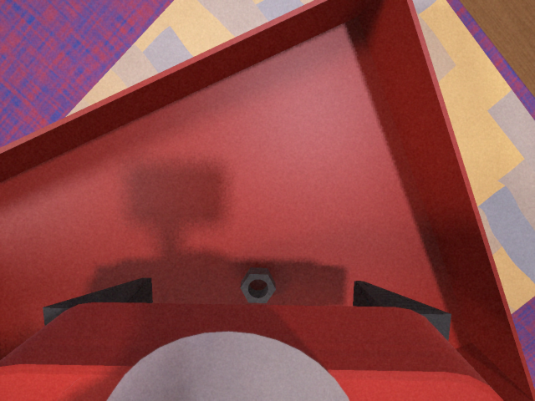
to point at the bin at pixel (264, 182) how must the gripper move in left right and up down
a. right 1 centimetre and down 5 centimetres b. right 1 centimetre and up 5 centimetres
Answer: b. right 1 centimetre and up 5 centimetres
to point at the nut how must the gripper move in left right and up down
Answer: right 0 centimetres and down 2 centimetres
to point at pixel (193, 250) how must the gripper move in left right and up down
a. left 4 centimetres and up 1 centimetre b. right 4 centimetres and up 1 centimetre
Answer: a. left 4 centimetres and up 1 centimetre
to point at pixel (329, 128) how must the gripper move in left right and up down
a. left 4 centimetres and up 8 centimetres b. right 4 centimetres and down 8 centimetres c. right 4 centimetres and up 8 centimetres d. left 4 centimetres and down 8 centimetres
Answer: c. right 4 centimetres and up 8 centimetres
